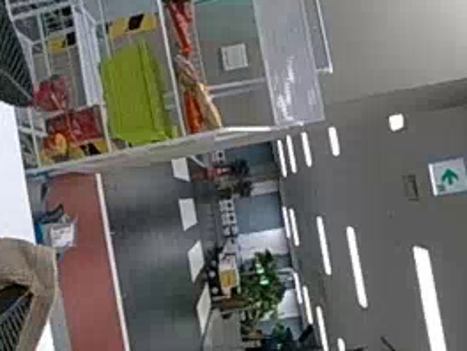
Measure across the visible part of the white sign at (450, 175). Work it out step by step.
True span ≈ 24.7 cm
Opposite edges: (448, 159), (454, 194)
Span in the image = √((454 − 448)² + (194 − 159)²) = 36 px
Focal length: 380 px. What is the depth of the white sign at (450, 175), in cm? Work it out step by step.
Distance from the camera = focal length × true span / span in the image = 380 × 24.7 / 36 = 260.7 cm
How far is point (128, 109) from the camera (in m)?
1.385
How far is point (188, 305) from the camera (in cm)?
568.9
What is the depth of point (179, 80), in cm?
136.8
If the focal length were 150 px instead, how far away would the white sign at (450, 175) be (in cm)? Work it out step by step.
Distance from the camera = focal length × true span / span in the image = 150 × 24.7 / 36 = 102.9 cm
